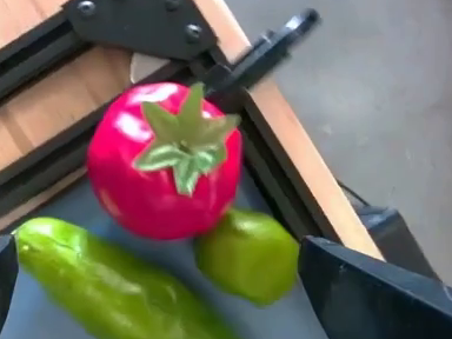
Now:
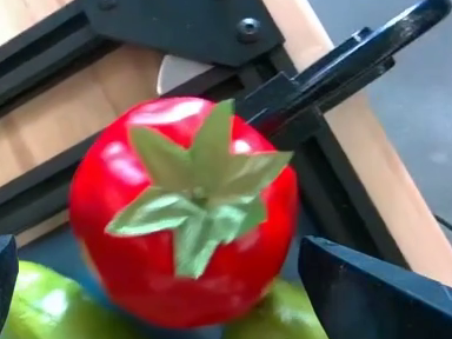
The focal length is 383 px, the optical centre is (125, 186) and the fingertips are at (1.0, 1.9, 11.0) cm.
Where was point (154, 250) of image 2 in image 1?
[159, 180]
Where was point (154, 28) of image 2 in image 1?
[126, 33]
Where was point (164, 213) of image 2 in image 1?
[163, 157]
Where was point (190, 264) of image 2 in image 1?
[184, 187]
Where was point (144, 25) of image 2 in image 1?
[117, 31]
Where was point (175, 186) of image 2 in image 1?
[168, 140]
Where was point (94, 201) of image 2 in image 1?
[112, 155]
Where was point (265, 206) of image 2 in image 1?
[225, 150]
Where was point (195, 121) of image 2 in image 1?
[177, 97]
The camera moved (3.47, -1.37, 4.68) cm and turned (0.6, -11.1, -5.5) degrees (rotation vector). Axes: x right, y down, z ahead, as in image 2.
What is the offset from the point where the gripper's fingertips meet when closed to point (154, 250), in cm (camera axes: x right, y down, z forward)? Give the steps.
In image 1: (159, 180)
Lens distortion: small
With the camera's turn undone = (159, 180) rotated by (-0.6, 11.1, 5.5) degrees = (236, 191)
Parallax in x = 236 − 154 = 82 px
Pixels from centre = 236 − 125 = 111 px
Depth = (focal length × move right − pixels from centre × move ahead) / parallax = (383 × 3.47 − 111 × 4.68) / 82 = (1329.01 − 519.48) / 82 = 809.53 / 82 = 9.9 cm
Right of the camera = (x − centre x) × depth / focal length = (154 − 125) × 9.9 / 383 = 0.7 cm
Down from the camera = (y − centre y) × depth / focal length = (250 − 186) × 9.9 / 383 = 1.7 cm
Offset = (right, down, depth) − fingertips = (0.7, 1.7, 9.9) − (1.0, 1.9, 11.0) = (-0.3, -0.2, -1.1) cm
Between the fingers? yes
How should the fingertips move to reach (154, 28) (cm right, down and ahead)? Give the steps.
In image 1: (126, 33)
Lens distortion: small
With the camera's turn undone = (126, 33) rotated by (-0.6, 11.1, 5.5) degrees = (216, 39)
Parallax in x = 216 − 154 = 62 px
Pixels from centre = 216 − 125 = 91 px
Depth = (focal length × move right − pixels from centre × move ahead) / parallax = (383 × 3.47 − 91 × 4.68) / 62 = (1329.01 − 425.88) / 62 = 903.13 / 62 = 14.6 cm
Right of the camera = (x − centre x) × depth / focal length = (154 − 125) × 14.6 / 383 = 1.1 cm
Down from the camera = (y − centre y) × depth / focal length = (28 − 186) × 14.6 / 383 = -6.0 cm
Offset = (right, down, depth) − fingertips = (1.1, -6.0, 14.6) − (1.0, 1.9, 11.0) = (0.1, -7.9, 3.6) cm
Between the fingers? no
